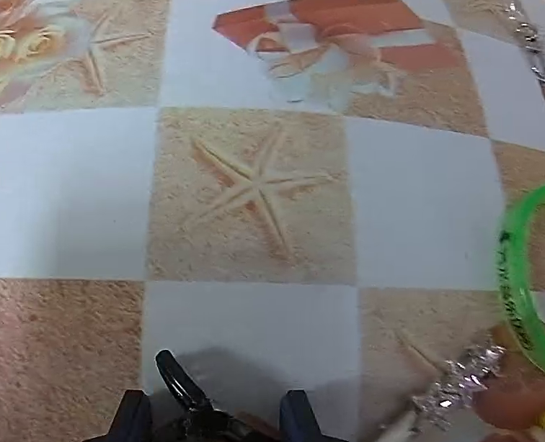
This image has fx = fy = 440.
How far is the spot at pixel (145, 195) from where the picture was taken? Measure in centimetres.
14.0

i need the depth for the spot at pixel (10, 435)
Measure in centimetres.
10.7

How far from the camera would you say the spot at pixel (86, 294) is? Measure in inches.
5.0

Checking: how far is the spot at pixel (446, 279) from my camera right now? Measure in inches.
5.7

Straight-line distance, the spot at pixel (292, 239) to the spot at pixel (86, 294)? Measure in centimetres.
6.7

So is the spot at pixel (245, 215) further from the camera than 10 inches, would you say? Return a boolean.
False

